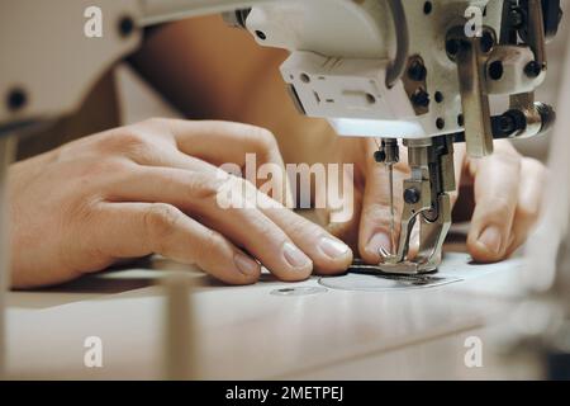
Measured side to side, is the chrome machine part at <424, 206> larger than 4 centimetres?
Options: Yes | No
No
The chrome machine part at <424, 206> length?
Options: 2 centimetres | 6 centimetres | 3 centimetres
6 centimetres
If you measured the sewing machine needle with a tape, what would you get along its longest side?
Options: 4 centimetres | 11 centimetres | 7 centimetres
4 centimetres
